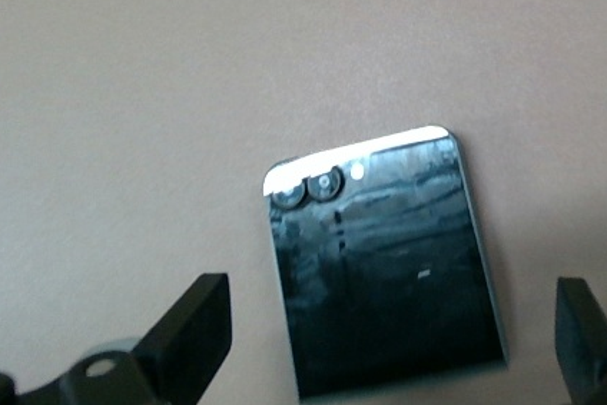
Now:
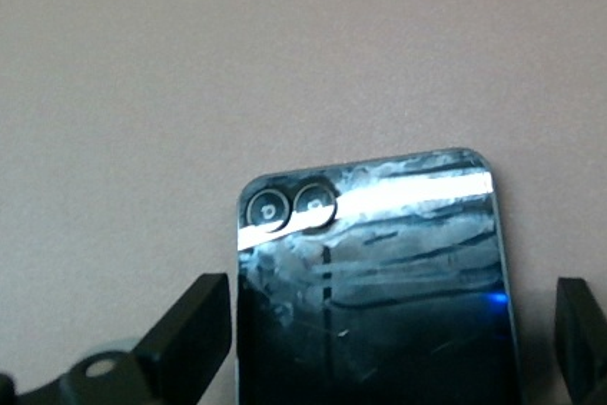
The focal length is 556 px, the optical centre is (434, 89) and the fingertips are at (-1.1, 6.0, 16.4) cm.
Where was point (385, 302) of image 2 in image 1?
[386, 246]
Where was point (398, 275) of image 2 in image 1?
[394, 226]
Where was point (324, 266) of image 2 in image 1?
[337, 226]
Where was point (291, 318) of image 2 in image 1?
[317, 266]
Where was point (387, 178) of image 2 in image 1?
[377, 154]
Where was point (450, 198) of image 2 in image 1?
[426, 164]
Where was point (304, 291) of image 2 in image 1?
[324, 245]
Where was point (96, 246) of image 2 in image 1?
[154, 227]
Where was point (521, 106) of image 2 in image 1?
[477, 84]
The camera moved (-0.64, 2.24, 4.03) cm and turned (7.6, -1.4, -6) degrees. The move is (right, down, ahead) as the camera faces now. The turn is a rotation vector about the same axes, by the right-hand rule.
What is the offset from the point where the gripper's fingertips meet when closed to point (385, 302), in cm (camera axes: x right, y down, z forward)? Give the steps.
Match in image 1: (386, 246)
Lens distortion: small
Corrected for the turn = (386, 246) rotated by (-7.6, 1.4, 6) degrees = (377, 323)
Shift in y = 323 - 302 = 21 px
Pixels from centre = 323 - 89 = 234 px
Depth = (focal length · move down - pixels from centre · move ahead) / shift = (556 · 2.24 - 234 · 4.03) / 21 = (1245.44 - 943.02) / 21 = 302.42 / 21 = 14.4 cm
Right of the camera = (x - centre x) · depth / focal length = (385 - 434) · 14.4 / 556 = -1.3 cm
Down from the camera = (y - centre y) · depth / focal length = (302 - 89) · 14.4 / 556 = 5.5 cm
From the fingertips = (right, down, depth) - fingertips = (-1.3, 5.5, 14.4) - (-1.1, 6.0, 16.4) = (-0.2, -0.5, -2.0) cm
Between the fingers? yes
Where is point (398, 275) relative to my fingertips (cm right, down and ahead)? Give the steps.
Match in image 1: (394, 226)
Lens distortion: small
Corrected for the turn = (394, 226) rotated by (-7.6, 1.4, 6) degrees = (388, 302)
Shift in y = 302 - 275 = 27 px
Pixels from centre = 302 - 89 = 213 px
Depth = (focal length · move down - pixels from centre · move ahead) / shift = (556 · 2.24 - 213 · 4.03) / 27 = (1245.44 - 858.39) / 27 = 387.05 / 27 = 14.3 cm
Right of the camera = (x - centre x) · depth / focal length = (398 - 434) · 14.3 / 556 = -0.9 cm
Down from the camera = (y - centre y) · depth / focal length = (275 - 89) · 14.3 / 556 = 4.8 cm
From the fingertips = (right, down, depth) - fingertips = (-0.9, 4.8, 14.3) - (-1.1, 6.0, 16.4) = (0.2, -1.2, -2.1) cm
Between the fingers? maybe
